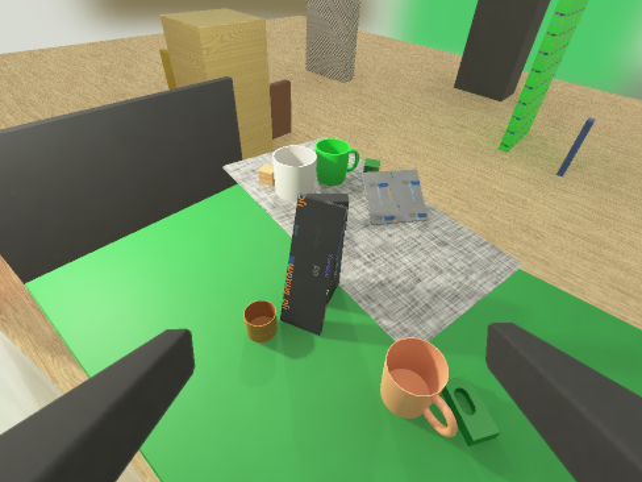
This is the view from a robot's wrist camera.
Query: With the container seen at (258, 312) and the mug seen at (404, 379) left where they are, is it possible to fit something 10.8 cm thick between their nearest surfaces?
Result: Yep
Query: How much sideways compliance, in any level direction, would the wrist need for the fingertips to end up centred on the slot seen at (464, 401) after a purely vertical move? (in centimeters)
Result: 23.0
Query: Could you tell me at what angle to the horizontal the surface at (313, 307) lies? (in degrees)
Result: 71
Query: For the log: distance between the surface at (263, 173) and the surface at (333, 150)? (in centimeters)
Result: 17.8
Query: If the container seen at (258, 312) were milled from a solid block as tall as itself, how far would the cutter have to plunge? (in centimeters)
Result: 3.8
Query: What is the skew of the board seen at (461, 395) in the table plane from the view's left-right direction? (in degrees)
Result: 77
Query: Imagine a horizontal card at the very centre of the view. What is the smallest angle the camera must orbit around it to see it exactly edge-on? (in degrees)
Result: 42
